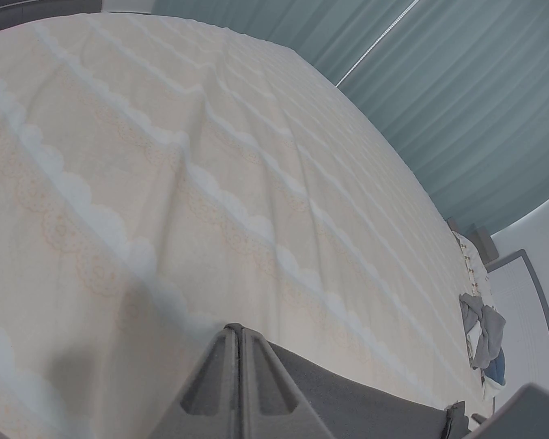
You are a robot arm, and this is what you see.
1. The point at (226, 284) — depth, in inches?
I'd estimate 4.5 inches.
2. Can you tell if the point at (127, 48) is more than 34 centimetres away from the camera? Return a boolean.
false
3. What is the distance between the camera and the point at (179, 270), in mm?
The camera is 100 millimetres from the point at (179, 270).
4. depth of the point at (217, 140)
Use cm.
The depth is 17.3 centimetres.
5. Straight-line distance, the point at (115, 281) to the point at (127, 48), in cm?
Around 27.6 centimetres, point to point.
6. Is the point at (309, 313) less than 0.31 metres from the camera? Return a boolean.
true
